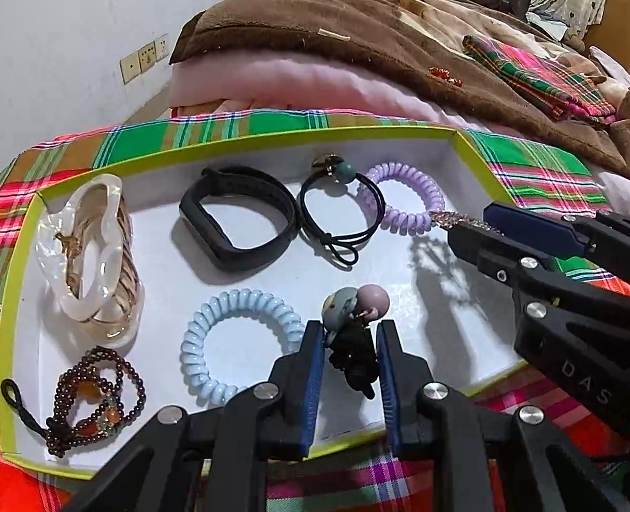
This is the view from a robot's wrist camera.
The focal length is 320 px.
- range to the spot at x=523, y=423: 0.057 m.
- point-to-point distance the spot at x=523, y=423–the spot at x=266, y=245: 0.124 m.
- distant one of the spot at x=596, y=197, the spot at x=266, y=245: The spot at x=596, y=197.
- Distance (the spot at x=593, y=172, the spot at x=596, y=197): 0.200 m.
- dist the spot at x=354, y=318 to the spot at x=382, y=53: 0.348 m.
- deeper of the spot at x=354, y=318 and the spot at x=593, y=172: The spot at x=593, y=172.
